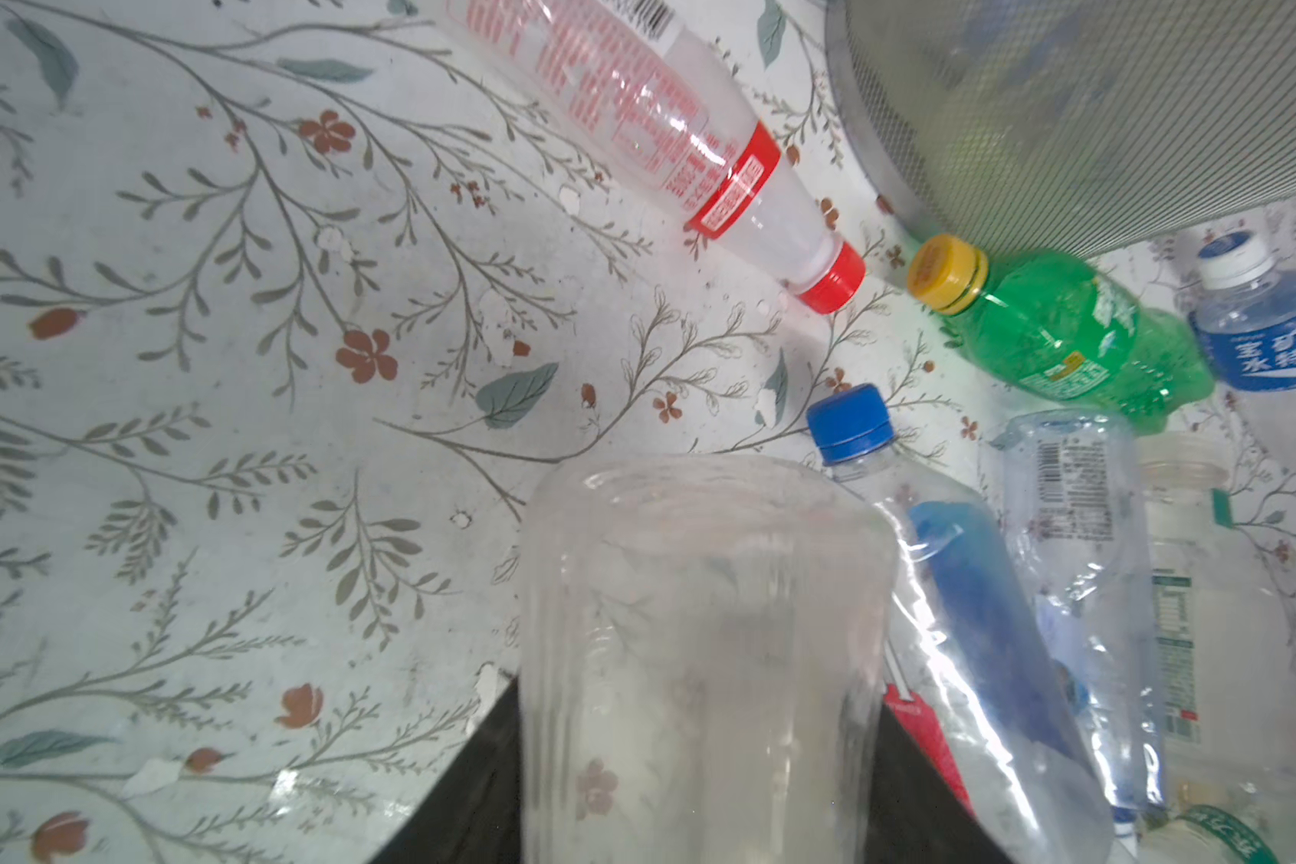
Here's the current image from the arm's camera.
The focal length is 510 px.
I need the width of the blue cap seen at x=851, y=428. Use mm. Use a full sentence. The blue cap seen at x=851, y=428 has a width of 29 millimeters.
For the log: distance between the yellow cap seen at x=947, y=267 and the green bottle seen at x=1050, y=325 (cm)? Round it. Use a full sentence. The yellow cap seen at x=947, y=267 and the green bottle seen at x=1050, y=325 sit about 5 centimeters from each other.
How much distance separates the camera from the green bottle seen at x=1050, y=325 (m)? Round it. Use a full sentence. From the viewpoint of this photo, the green bottle seen at x=1050, y=325 is 0.23 meters away.
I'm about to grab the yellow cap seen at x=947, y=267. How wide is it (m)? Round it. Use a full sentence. To grasp the yellow cap seen at x=947, y=267, the gripper must open about 0.03 meters.
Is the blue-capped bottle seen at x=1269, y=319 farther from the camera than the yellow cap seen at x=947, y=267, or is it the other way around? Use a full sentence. Of the blue-capped bottle seen at x=1269, y=319 and the yellow cap seen at x=947, y=267, the more remote from the camera is the blue-capped bottle.
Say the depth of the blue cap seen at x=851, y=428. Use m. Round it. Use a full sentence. From the lens, the blue cap seen at x=851, y=428 is about 0.19 meters away.
